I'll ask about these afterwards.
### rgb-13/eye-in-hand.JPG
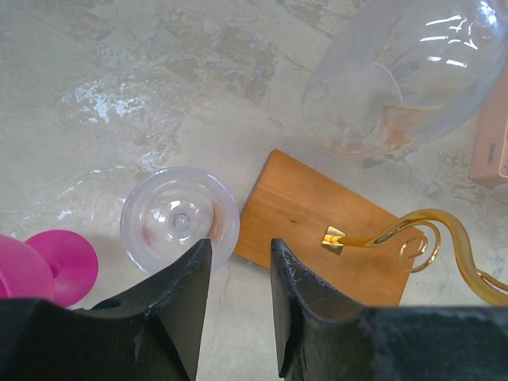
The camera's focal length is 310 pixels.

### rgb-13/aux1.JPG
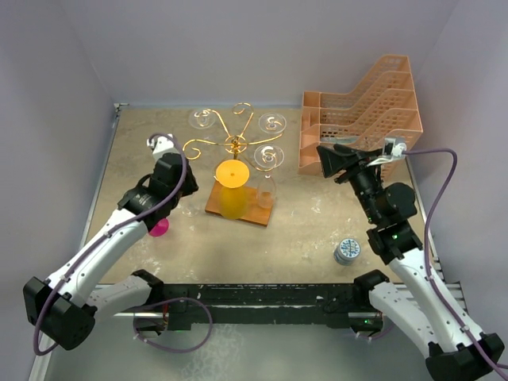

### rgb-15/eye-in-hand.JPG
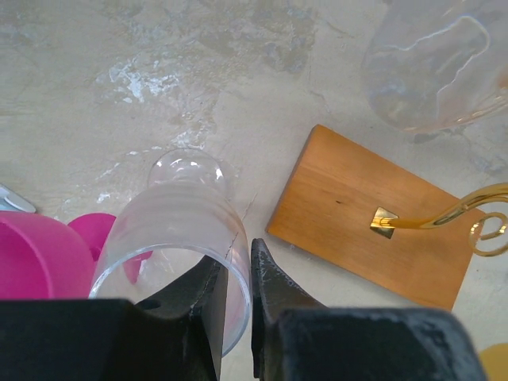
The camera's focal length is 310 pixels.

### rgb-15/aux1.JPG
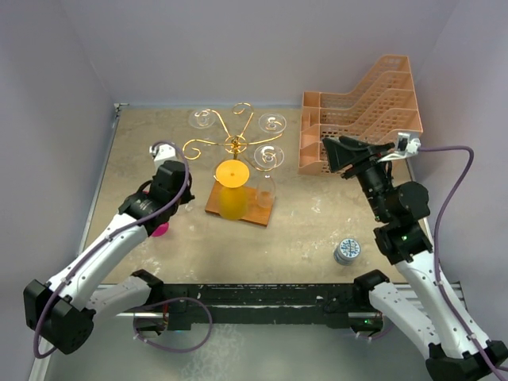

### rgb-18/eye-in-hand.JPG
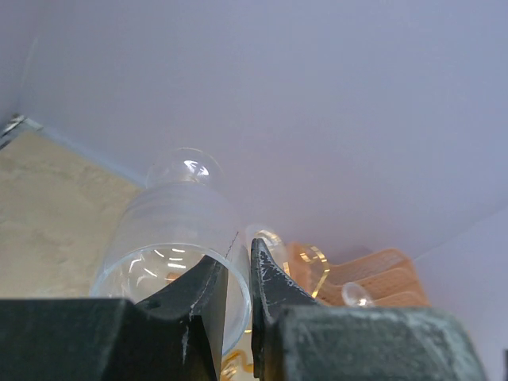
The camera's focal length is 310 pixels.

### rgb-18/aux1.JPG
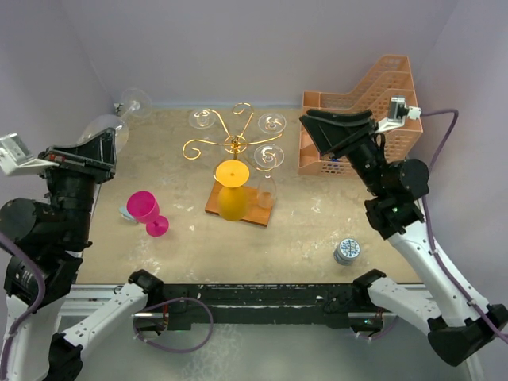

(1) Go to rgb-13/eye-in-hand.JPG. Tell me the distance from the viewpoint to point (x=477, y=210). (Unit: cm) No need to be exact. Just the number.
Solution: 42
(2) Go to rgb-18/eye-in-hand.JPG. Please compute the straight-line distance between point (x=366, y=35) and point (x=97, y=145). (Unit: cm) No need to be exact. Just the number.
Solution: 67
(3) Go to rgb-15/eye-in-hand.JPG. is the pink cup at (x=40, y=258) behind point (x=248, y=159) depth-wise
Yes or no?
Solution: No
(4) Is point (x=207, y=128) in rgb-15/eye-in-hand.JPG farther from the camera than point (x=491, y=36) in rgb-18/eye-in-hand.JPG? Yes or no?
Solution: No
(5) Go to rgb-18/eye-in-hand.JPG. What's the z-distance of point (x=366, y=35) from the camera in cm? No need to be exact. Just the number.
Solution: 62
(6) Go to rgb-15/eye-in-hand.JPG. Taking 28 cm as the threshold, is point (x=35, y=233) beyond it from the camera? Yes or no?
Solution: No
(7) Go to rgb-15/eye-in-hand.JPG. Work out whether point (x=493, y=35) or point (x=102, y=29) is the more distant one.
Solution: point (x=493, y=35)
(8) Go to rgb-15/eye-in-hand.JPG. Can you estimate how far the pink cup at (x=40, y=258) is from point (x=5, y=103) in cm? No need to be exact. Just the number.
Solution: 24
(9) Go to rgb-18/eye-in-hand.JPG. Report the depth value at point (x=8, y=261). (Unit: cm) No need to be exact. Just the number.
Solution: 51
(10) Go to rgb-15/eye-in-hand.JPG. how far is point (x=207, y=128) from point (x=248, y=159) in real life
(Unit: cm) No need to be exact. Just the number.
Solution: 5
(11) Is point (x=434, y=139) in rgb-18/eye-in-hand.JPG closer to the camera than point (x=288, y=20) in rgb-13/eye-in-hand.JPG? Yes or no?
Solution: No
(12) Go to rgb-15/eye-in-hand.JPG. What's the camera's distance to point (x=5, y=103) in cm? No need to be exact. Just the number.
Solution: 29
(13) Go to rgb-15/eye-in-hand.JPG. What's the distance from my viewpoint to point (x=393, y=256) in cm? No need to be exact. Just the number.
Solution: 31
